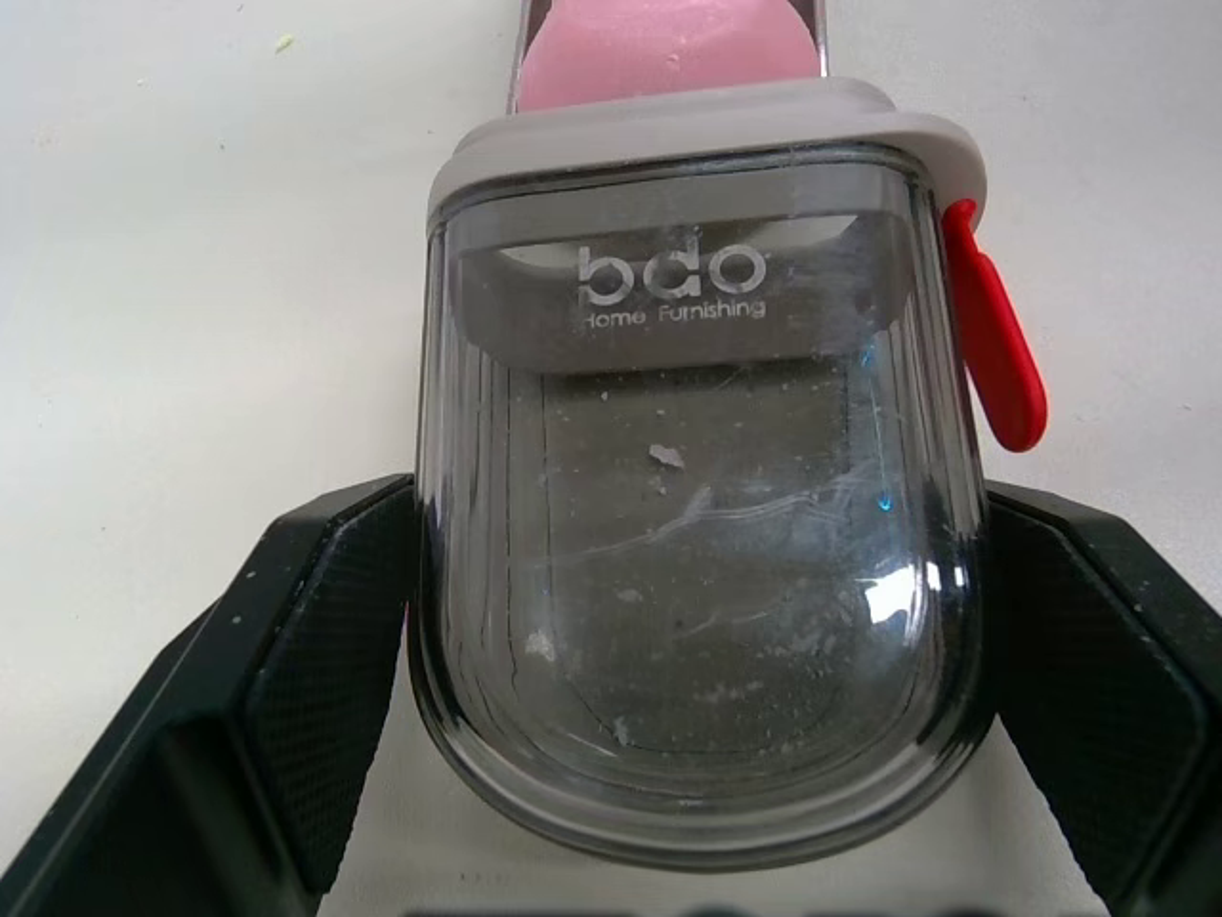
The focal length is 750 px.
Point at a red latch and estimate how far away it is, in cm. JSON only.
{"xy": [995, 346], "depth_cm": 9.4}
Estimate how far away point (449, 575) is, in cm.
8.6
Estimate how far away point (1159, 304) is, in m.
0.113
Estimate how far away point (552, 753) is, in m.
0.079
